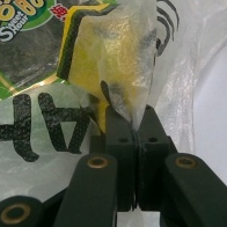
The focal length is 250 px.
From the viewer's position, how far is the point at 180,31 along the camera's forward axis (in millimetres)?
190

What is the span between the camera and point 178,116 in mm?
164

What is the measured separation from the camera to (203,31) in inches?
7.88

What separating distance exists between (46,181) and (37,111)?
31 millimetres

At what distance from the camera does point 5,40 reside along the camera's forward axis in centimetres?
13.3

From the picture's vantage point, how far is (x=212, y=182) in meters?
0.06

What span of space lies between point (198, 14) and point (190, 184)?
17.9cm

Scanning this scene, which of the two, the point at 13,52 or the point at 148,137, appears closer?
the point at 148,137

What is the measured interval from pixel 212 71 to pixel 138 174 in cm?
14.0

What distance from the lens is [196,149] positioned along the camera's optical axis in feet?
0.53

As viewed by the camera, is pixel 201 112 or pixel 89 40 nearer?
pixel 89 40

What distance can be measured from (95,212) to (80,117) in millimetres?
52

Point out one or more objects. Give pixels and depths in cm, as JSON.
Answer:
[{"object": "yellow sponge", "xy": [107, 43], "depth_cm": 8.6}]

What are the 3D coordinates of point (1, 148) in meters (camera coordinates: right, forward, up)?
(-0.045, 0.100, -0.014)

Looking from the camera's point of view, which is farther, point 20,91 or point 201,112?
point 201,112

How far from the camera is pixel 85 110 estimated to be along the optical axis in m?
0.10

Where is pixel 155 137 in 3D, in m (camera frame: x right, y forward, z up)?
(0.013, 0.080, -0.007)

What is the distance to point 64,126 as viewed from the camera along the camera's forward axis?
0.10 metres
